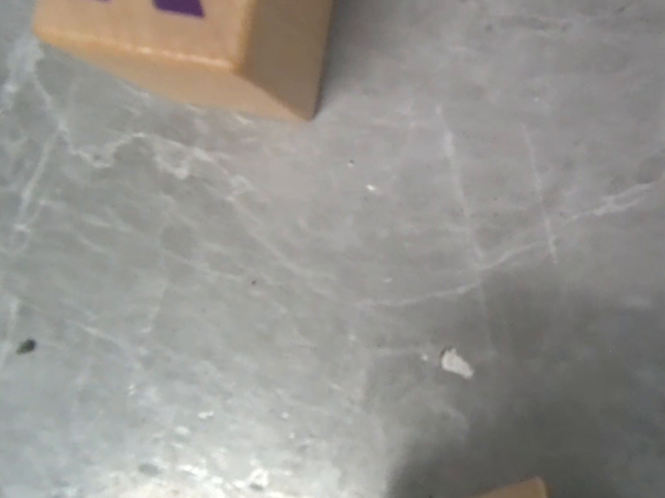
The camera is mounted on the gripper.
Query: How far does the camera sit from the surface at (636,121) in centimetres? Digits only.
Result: 9.3
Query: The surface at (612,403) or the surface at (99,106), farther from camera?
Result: surface at (99,106)
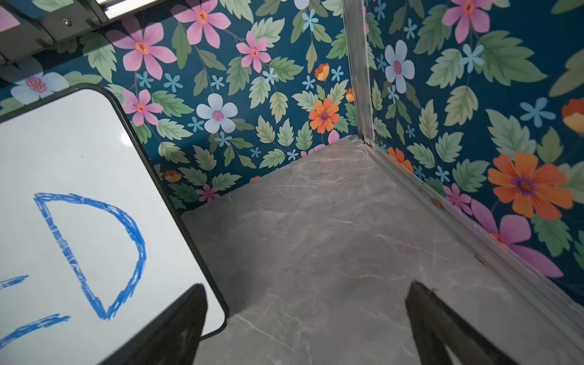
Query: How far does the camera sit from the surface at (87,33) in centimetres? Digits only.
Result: 35.9
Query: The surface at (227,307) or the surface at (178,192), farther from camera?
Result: surface at (178,192)
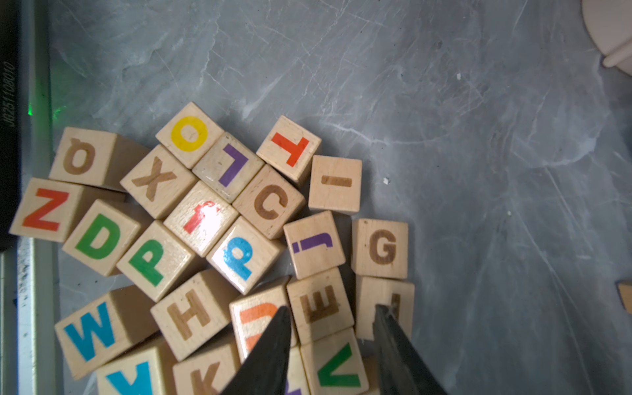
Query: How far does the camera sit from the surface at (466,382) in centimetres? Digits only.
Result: 14.4
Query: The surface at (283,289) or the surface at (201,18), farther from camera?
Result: surface at (201,18)
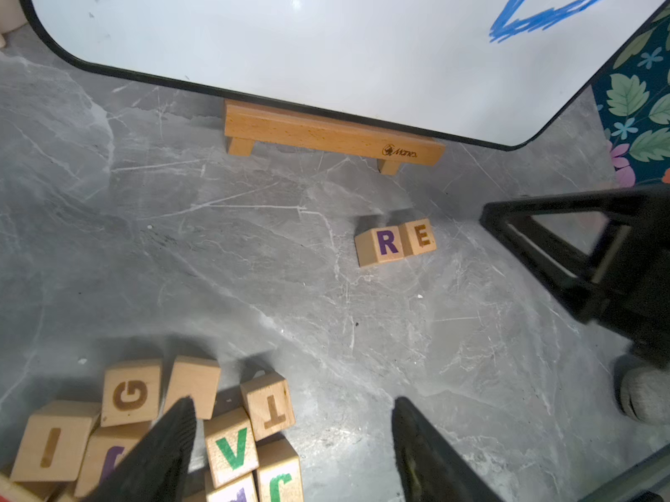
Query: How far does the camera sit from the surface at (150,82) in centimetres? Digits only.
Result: 16.7
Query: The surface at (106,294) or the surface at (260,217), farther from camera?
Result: surface at (260,217)
